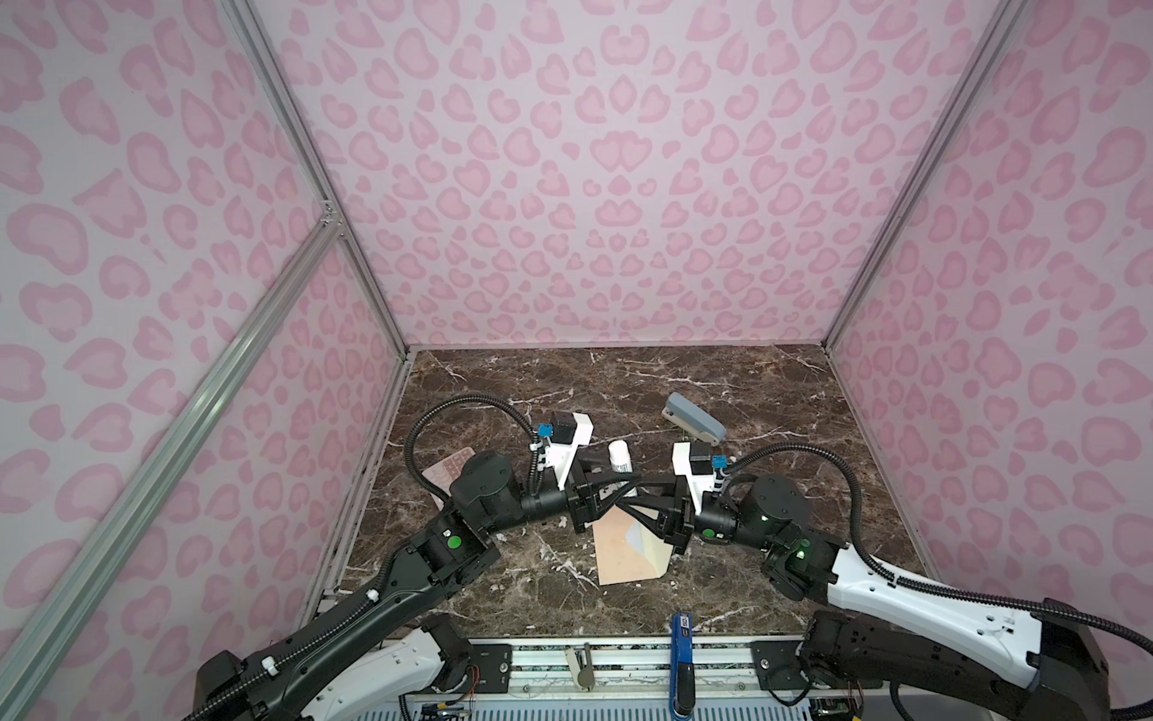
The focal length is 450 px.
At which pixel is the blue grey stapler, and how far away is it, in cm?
(678, 410), 103.2 cm
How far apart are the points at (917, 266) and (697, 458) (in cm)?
77.6
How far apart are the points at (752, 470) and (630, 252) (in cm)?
56.9
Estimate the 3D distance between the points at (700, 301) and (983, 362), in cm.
58.2
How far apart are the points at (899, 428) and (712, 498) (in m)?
0.69
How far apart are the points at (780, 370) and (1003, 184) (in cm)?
55.4
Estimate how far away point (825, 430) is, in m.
1.06
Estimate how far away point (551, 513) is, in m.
0.56
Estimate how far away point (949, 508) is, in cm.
88.3
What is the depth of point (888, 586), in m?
0.50
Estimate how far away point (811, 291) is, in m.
1.15
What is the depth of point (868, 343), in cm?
112.4
